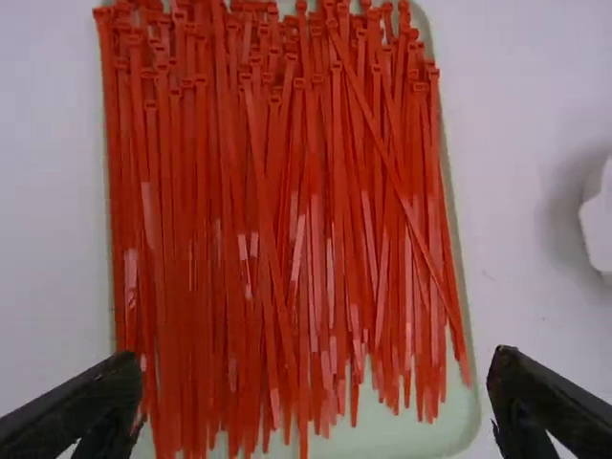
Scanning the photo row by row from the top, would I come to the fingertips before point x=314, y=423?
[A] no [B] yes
[B] yes
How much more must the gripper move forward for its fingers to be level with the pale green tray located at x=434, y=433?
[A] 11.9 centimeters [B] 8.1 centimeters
[A] 11.9 centimeters
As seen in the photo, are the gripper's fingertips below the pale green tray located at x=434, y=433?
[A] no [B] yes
[A] no
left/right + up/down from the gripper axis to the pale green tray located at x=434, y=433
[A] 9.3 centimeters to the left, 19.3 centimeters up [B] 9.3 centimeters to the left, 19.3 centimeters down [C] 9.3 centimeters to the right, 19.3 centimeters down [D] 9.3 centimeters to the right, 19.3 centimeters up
[C] 9.3 centimeters to the right, 19.3 centimeters down
